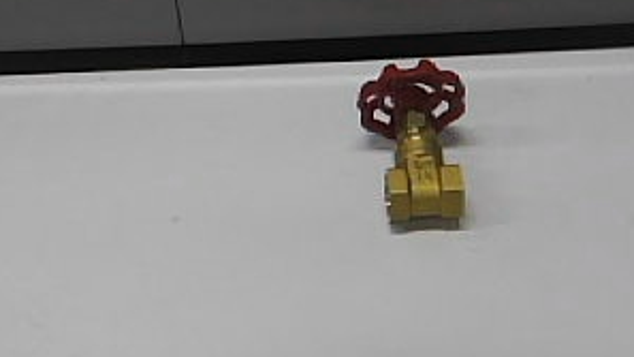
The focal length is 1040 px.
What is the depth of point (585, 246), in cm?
46.9
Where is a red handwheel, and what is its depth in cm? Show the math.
Location: (428, 88)
Endpoints: (360, 107), (462, 87)
Size in the image = √((462 − 360)² + (107 − 87)²) = 104 px
Physical size ≈ 4.9 cm
Distance from the camera = focal length × physical size / size in the image = 1040 × 4.9 / 104 = 49.0 cm
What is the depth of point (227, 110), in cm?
53.4
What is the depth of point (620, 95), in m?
0.541
